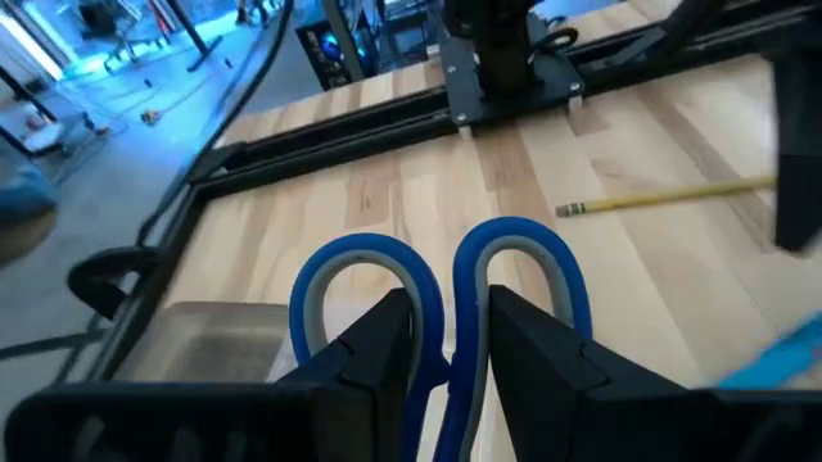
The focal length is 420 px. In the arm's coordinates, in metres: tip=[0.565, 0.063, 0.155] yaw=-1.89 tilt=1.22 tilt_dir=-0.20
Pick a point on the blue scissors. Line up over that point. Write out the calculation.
Blue scissors: at (437, 295)
Where the gripper would land: (452, 307)
Gap right in the image ≈ -0.001 m
Gap up in the image ≈ -0.006 m (as if seen from straight overhead; perspective puts the point's pixel above the landing spot)
Image right, in the arm's axes = (cos(yaw), sin(yaw)) = (cos(-1.89), sin(-1.89)) = (-0.314, -0.949)
Image up, in the arm's axes = (-sin(yaw), cos(yaw)) = (0.949, -0.314)
Move = gap right × image right + gap up × image up = -0.001 × (-0.314, -0.949) + (-0.006) × (0.949, -0.314) = (-0.005, 0.003) m
Target = tip + move = (0.565, 0.063) + (-0.005, 0.003) = (0.560, 0.066) m
Distance to move = √((-0.005)² + 0.003²) = 0.006 m
Lined up already (within 0.02 m)? 0.006 < 0.02, so yes
